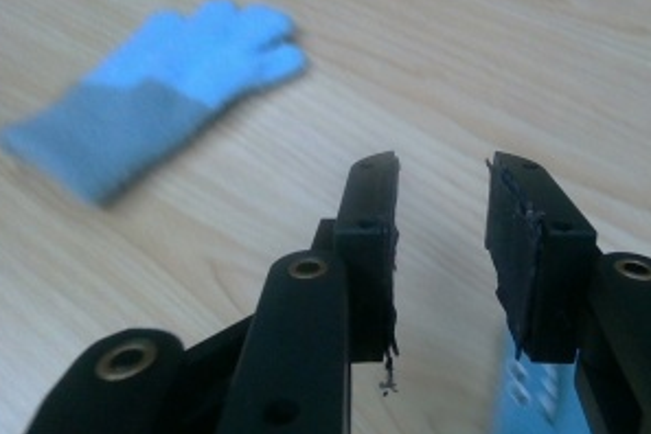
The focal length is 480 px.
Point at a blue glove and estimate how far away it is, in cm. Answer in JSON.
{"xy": [211, 55], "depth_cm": 22.6}
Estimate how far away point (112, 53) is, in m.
0.234
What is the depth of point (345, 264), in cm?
7.6
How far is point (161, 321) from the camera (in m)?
0.172
